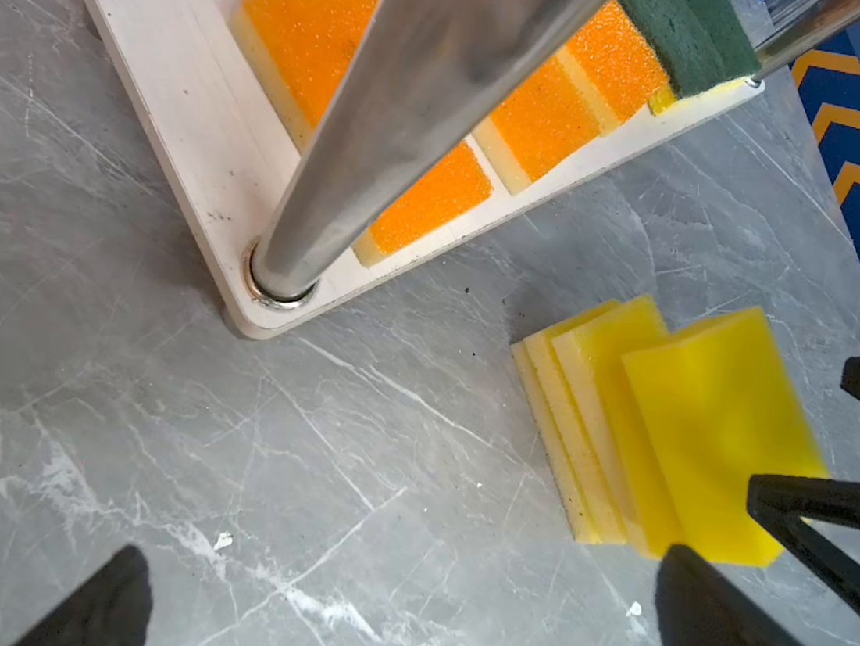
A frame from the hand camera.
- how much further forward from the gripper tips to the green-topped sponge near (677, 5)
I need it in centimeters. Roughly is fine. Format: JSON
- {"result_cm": 36}
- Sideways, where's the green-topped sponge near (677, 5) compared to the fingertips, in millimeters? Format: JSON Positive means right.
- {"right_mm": 196}
